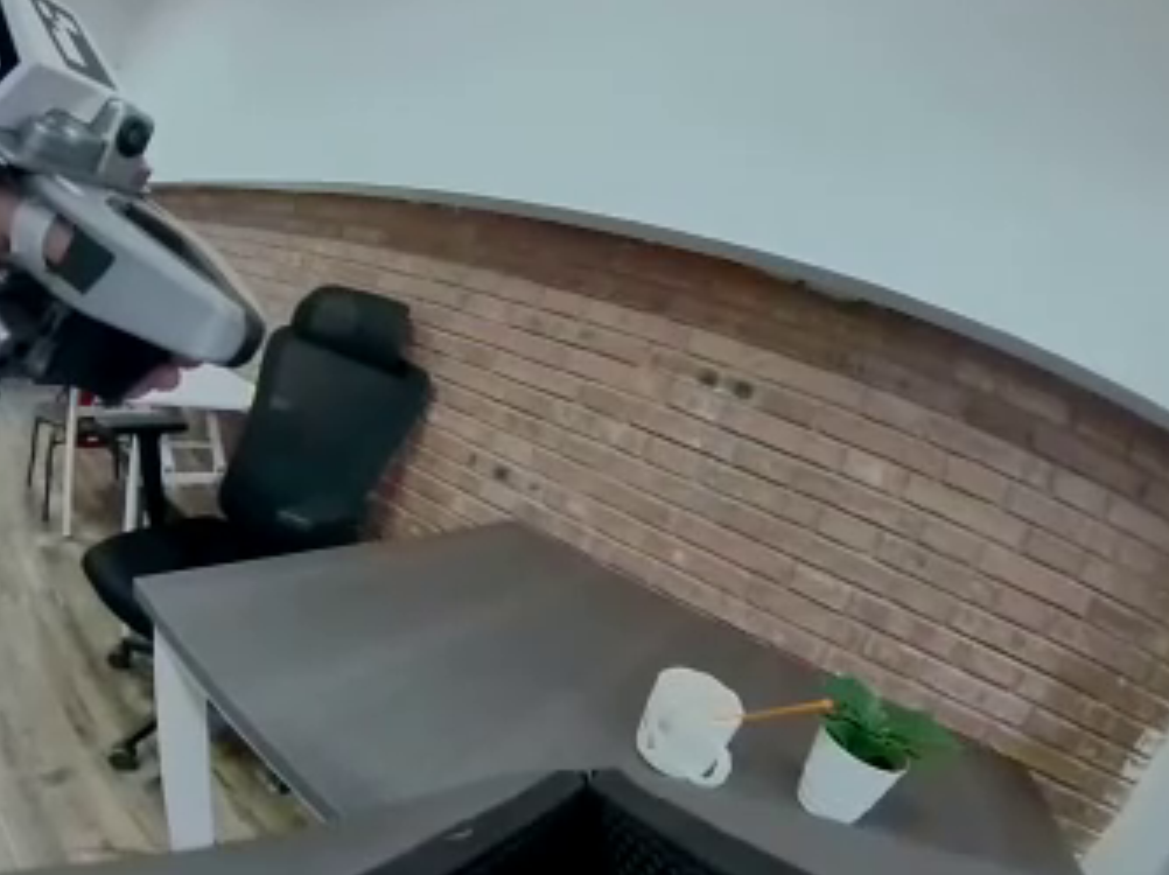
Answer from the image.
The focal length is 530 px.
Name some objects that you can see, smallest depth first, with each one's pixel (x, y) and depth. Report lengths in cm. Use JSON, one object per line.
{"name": "green potted plant", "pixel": [866, 743], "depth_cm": 51.3}
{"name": "white mug", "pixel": [691, 722], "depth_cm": 51.8}
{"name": "black office chair", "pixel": [337, 393], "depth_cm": 127.3}

